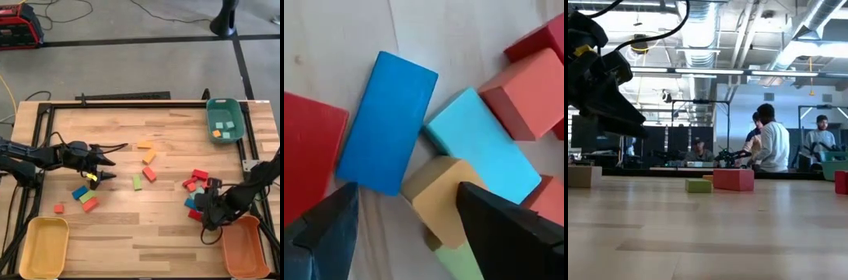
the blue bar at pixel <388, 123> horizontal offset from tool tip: Left by 1.1 cm.
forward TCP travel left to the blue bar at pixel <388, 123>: 1.3 cm.
